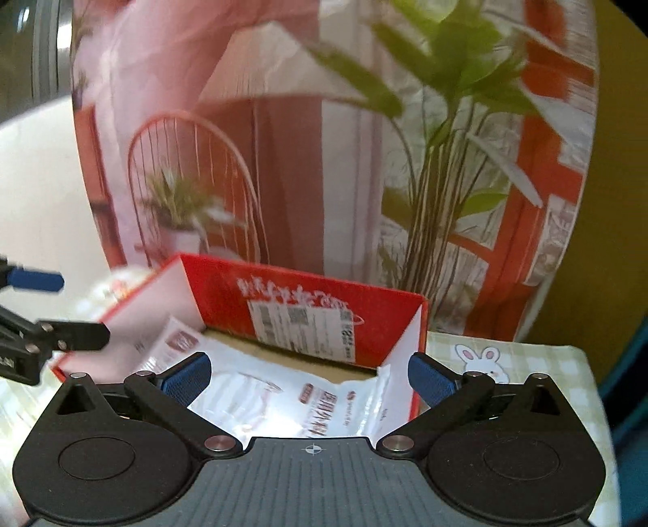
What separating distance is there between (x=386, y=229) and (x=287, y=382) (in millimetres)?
292

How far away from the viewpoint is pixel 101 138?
23.46 inches

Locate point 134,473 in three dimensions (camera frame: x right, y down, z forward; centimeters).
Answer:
(-3.3, 3.6, 4.1)

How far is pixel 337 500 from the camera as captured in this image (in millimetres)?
42

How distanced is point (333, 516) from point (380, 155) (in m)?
0.428

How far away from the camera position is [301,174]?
0.446 meters

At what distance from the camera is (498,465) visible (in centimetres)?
4.2

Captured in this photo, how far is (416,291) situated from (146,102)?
659mm

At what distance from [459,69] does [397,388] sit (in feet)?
1.243

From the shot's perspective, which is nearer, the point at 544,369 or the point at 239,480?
the point at 239,480

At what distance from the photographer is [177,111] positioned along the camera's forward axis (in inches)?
17.88

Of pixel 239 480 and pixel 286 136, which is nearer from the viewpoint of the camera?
pixel 239 480

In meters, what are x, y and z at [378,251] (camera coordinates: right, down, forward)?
(0.114, -0.053, 0.495)

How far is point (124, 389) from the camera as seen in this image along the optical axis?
77 millimetres

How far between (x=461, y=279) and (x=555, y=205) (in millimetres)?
200

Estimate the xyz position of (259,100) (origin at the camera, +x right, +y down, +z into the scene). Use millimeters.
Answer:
(-77, -274, 391)

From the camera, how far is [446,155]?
0.355 m

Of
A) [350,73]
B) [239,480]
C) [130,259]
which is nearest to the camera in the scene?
[239,480]

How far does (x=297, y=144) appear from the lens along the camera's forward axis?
16.46 inches

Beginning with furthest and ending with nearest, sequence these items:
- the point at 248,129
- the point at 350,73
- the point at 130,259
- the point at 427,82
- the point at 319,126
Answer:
the point at 130,259 > the point at 248,129 > the point at 319,126 > the point at 350,73 > the point at 427,82

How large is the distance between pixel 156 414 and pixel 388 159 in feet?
1.372

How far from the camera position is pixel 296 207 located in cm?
48.7

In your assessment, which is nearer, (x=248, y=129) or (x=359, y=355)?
(x=359, y=355)
